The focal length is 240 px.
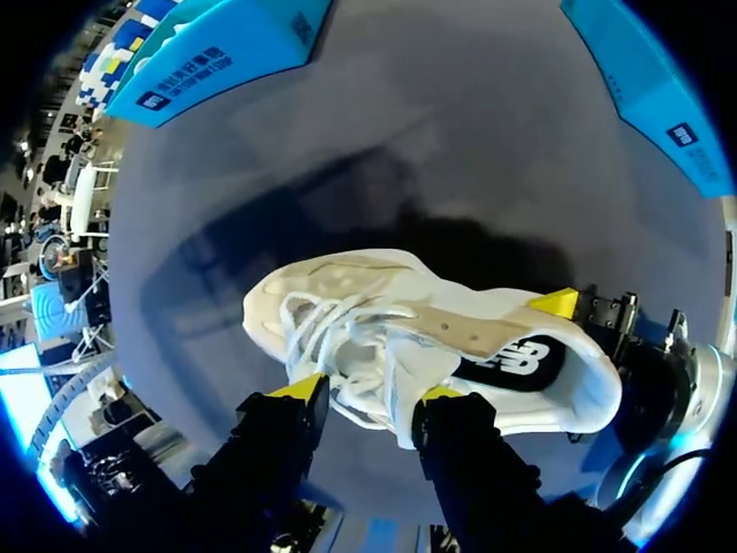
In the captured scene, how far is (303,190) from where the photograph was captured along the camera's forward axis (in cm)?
21.7

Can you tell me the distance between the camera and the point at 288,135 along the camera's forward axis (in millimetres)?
213

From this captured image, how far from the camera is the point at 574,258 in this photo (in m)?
0.17

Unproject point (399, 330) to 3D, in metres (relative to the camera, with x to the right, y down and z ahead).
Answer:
(0.015, 0.022, 0.109)

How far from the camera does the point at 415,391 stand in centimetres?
9.5

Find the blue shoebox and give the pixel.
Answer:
(209, 63)

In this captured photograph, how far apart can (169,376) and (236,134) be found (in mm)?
418

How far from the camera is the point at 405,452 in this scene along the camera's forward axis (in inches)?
8.95

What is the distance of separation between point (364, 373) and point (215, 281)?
0.23 metres

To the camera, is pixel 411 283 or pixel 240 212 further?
pixel 240 212

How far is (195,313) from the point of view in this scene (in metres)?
0.27

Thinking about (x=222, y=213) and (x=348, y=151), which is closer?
(x=348, y=151)

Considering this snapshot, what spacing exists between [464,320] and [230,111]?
355 millimetres

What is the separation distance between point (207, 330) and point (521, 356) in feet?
1.14

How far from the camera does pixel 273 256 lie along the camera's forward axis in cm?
23.2

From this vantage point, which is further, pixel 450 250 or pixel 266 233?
pixel 266 233

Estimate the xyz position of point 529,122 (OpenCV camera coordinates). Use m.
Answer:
(0.159, -0.156, 0.160)

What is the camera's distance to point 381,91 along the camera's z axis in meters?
0.19
